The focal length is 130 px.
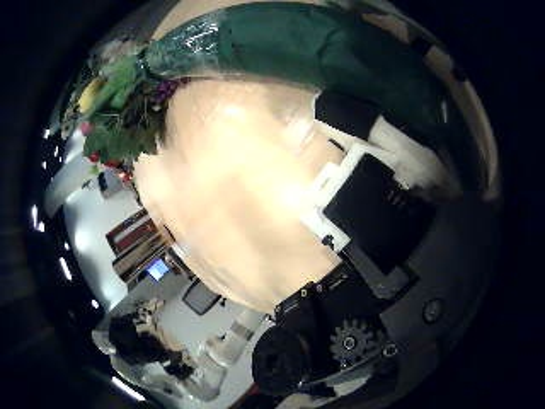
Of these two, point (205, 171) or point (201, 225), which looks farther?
point (201, 225)

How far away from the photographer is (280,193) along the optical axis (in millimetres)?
110

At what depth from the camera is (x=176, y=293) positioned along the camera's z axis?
1791 mm

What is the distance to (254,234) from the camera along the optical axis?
15.5 centimetres

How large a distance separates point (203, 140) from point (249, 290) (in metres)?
0.33

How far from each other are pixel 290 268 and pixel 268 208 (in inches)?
3.49

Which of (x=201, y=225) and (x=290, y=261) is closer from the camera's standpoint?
(x=290, y=261)

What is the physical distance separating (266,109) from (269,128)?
14 millimetres

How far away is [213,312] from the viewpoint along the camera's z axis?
1709mm

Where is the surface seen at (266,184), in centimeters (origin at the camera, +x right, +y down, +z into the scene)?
(-0.1, -1.4, 11.2)

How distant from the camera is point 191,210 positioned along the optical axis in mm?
219

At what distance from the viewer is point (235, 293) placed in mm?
373

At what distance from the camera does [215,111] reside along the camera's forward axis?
0.329ft

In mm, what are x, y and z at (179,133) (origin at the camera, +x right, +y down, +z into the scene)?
(-117, -90, 140)

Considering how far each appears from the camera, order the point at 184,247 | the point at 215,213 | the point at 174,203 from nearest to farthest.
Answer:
the point at 215,213, the point at 174,203, the point at 184,247

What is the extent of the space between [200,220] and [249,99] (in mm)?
208

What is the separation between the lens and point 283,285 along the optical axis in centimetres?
18.6

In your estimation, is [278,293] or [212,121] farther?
[278,293]

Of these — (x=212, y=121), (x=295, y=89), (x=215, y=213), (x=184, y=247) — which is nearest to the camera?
(x=295, y=89)

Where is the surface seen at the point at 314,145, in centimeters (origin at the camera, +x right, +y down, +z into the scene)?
(3.1, -3.7, 7.9)

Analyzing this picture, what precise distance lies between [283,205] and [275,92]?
88 millimetres

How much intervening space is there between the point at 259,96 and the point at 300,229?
0.12m

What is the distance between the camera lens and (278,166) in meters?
0.10
